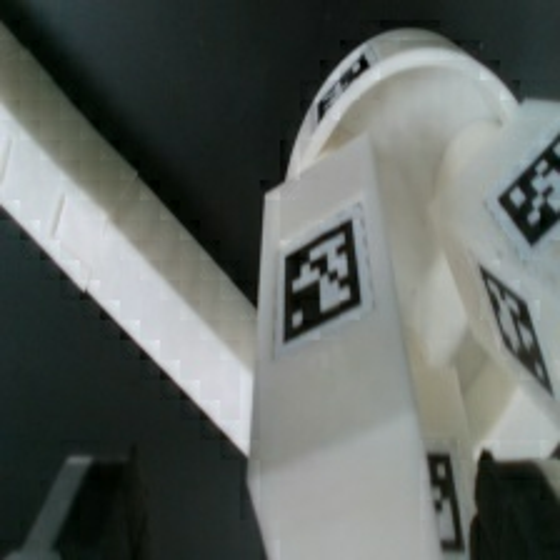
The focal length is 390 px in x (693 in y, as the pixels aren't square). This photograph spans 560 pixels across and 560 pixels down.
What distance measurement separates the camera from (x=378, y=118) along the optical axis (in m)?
0.152

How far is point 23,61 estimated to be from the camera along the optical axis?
0.153 metres

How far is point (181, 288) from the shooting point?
0.502 ft

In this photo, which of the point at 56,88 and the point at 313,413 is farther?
the point at 56,88

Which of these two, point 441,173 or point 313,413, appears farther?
point 441,173

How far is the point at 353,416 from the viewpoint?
7.9cm

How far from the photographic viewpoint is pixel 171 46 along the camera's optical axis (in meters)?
0.157

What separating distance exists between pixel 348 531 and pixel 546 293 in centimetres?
5.4

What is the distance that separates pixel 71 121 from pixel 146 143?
28mm

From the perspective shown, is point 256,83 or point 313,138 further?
point 256,83

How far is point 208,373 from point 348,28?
9.4cm

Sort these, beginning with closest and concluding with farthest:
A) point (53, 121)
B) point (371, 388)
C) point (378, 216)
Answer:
point (371, 388) → point (378, 216) → point (53, 121)

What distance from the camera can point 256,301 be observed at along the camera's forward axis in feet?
0.603

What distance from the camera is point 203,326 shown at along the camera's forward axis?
153 millimetres

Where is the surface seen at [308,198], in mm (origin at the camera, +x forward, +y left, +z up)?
(120, -8, 13)

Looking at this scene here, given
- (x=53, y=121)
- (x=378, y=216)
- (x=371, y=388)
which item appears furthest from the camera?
(x=53, y=121)

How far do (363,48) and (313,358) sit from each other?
0.276 feet

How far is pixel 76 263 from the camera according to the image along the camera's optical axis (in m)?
0.146

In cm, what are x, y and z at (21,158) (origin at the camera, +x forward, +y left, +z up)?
(13.7, 9.1, 2.3)

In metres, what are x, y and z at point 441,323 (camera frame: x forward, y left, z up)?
(0.172, -0.068, -0.012)

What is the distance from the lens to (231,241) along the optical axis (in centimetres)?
17.7

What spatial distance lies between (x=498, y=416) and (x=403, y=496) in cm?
10.4

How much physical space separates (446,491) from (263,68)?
110mm
